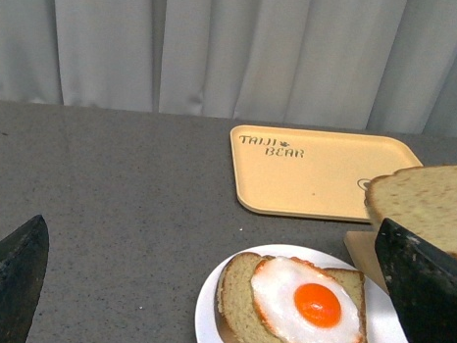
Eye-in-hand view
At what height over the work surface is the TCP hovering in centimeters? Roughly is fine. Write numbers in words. Twenty-seven centimetres.
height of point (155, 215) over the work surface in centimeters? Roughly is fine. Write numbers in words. Zero centimetres.
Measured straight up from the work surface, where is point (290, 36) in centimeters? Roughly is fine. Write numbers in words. Seventeen centimetres.
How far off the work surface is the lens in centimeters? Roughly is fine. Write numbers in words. Thirty-four centimetres.
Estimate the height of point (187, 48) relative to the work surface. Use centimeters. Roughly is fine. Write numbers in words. Thirteen centimetres.
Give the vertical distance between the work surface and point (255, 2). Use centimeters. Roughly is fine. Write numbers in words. Twenty-two centimetres.
